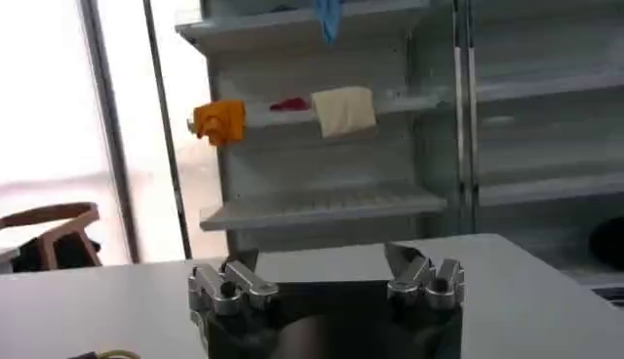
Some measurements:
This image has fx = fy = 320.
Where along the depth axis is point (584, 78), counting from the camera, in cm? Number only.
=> 109.6
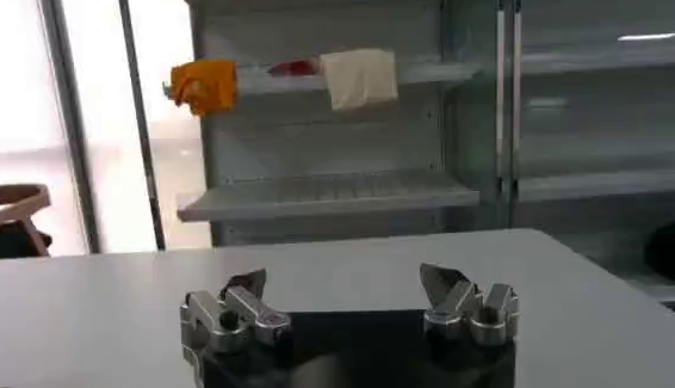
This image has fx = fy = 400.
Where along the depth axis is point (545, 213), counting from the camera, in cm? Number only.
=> 145.4
